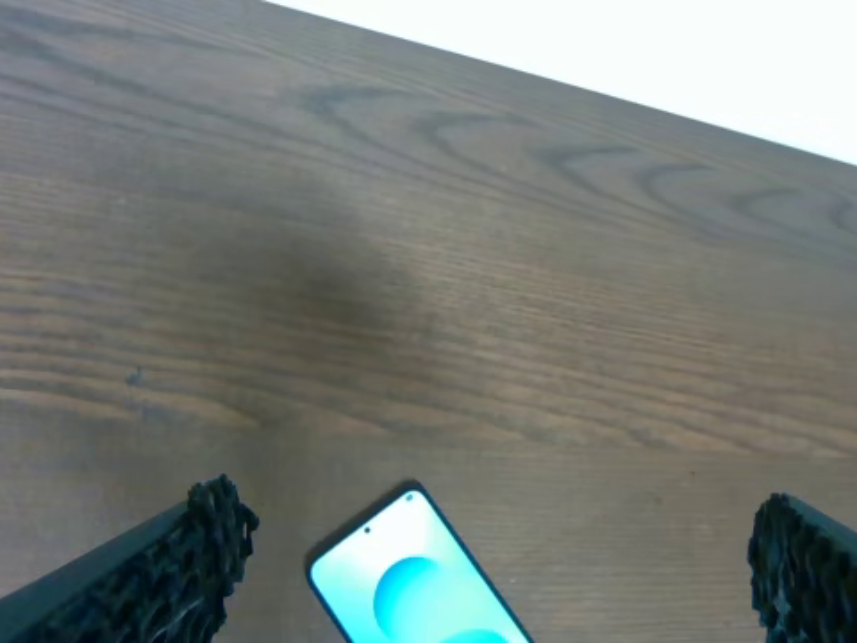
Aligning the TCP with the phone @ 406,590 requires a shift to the left.
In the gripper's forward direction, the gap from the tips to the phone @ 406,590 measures 140mm.
